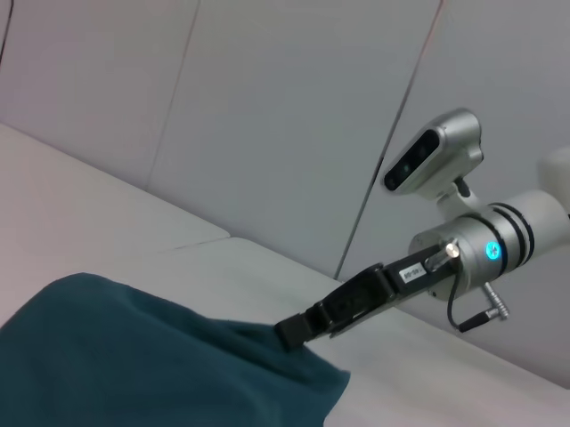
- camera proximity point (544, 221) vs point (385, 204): point (544, 221)
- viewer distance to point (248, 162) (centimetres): 90.6
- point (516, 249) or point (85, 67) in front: point (516, 249)
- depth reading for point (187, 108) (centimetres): 94.0
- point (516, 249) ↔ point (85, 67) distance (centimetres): 83.8
